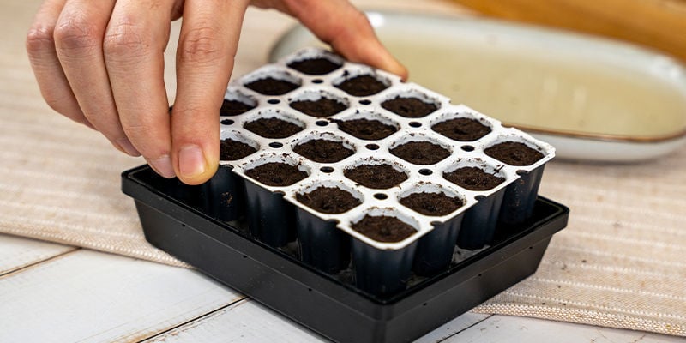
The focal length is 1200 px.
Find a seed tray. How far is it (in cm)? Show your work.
Position in the image: (321, 170)
Opposite edges: (221, 129), (530, 211)
Size in pixels = √((530 - 221)² + (211 - 129)²) = 320 px
Real size ≈ 12.0 cm
Depth = focal length · real size / size in pixels = 1200 · 12.0 / 320 = 45.0 cm
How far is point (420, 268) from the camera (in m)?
0.430
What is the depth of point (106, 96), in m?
0.442
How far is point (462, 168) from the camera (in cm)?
45.1
